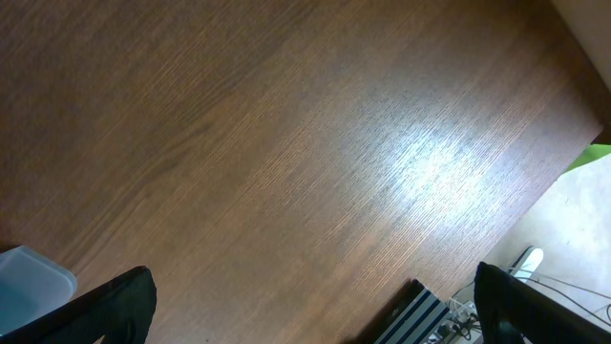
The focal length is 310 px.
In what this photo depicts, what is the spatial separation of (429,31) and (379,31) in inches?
2.39

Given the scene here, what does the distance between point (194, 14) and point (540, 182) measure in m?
0.48

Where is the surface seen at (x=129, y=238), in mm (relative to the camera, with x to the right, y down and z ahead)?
(-188, 73, 333)

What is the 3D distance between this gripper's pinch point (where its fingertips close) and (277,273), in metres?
0.29

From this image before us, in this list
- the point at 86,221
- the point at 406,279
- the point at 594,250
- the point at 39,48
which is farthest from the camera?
the point at 594,250

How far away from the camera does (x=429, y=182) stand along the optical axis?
1.268ft

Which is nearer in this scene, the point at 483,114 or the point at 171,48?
the point at 171,48

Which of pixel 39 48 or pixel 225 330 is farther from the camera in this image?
pixel 225 330

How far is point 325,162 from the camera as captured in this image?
1.172 feet

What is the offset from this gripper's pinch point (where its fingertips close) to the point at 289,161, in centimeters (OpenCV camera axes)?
(-1.4, -4.5, 25.5)

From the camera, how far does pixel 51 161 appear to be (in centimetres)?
30.6

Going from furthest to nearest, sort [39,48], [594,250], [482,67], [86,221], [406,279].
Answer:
[594,250]
[406,279]
[482,67]
[86,221]
[39,48]

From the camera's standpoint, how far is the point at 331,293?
0.39 m

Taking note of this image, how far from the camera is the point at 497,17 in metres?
0.36

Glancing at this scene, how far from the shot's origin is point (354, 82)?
13.63 inches

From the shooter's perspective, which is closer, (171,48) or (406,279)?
(171,48)

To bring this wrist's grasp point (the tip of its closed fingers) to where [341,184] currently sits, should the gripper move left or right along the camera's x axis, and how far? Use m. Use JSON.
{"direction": "right", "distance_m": 0.046}

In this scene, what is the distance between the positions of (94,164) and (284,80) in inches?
8.42

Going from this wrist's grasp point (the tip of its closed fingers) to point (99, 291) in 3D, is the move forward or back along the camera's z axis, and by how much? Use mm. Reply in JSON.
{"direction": "back", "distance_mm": 22}

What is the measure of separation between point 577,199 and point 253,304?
1.57 m

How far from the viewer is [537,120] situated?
398 millimetres

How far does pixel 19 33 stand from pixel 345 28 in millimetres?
311

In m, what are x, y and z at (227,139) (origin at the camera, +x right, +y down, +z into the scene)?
(-0.081, -0.033, 0.333)

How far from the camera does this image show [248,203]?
350 mm

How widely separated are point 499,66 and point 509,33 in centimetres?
3.9

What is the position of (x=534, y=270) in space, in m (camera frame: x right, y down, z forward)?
(1.021, 0.442, 1.353)

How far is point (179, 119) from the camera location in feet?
1.05
